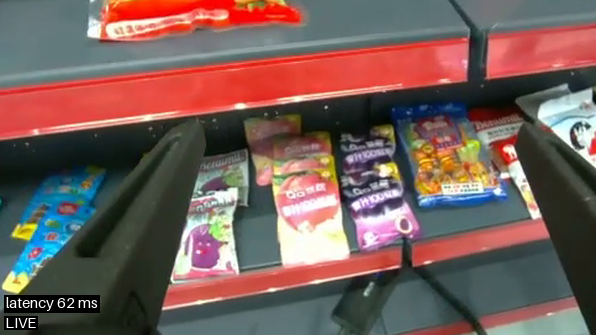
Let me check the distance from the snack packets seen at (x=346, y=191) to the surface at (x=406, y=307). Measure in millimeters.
about 454 millimeters
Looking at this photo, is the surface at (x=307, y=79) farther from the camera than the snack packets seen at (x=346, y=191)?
nope
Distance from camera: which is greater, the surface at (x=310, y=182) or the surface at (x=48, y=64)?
the surface at (x=310, y=182)
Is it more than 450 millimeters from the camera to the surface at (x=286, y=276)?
yep
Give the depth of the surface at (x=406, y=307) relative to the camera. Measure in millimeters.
about 1008 millimeters
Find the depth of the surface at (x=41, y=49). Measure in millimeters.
about 367 millimeters
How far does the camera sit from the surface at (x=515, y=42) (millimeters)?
about 351 millimeters
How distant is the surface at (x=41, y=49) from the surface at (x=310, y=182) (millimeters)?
about 444 millimeters
